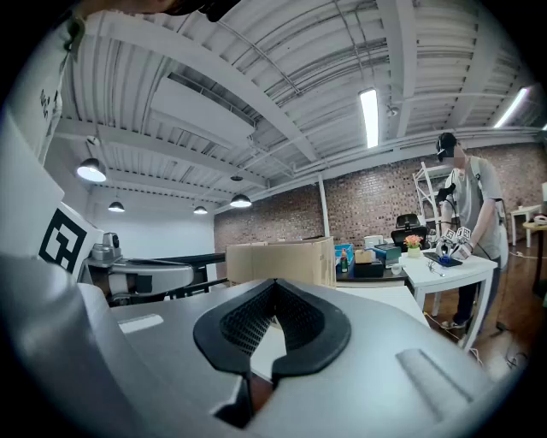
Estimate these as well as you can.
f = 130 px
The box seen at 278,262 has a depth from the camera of thirty-eight centimetres.
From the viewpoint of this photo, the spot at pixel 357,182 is two hundred sixty-four centimetres away.
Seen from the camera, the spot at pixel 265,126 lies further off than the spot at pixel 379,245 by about one hundred ten centimetres.
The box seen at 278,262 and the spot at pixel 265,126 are two hundred forty-three centimetres apart.
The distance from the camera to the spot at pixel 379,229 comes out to two hundred thirty-one centimetres.
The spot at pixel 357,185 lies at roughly two hundred sixty-four centimetres from the camera.
